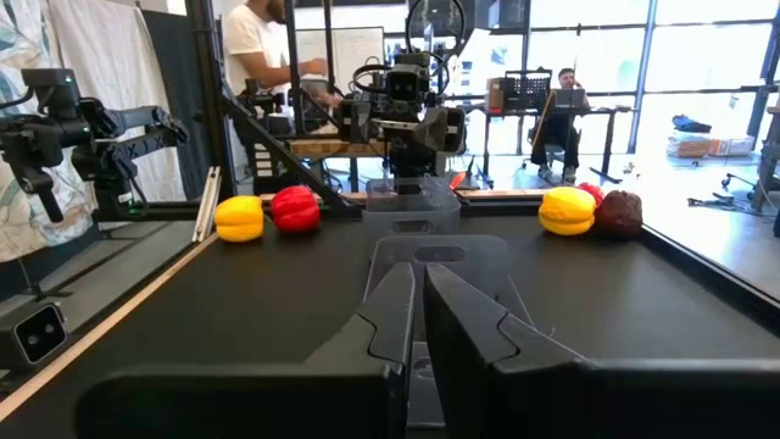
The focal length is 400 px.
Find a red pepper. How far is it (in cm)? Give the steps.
Pixel: (294, 203)
Opposite edges: (290, 187), (300, 232)
Size in the image = √((300 - 290)² + (232 - 187)²) = 46 px
True size ≈ 8.6 cm
Depth = focal length · true size / size in the image = 400 · 8.6 / 46 = 74.8 cm
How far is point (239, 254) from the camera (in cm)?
66.9
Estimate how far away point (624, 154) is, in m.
3.72
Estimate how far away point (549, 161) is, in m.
3.48
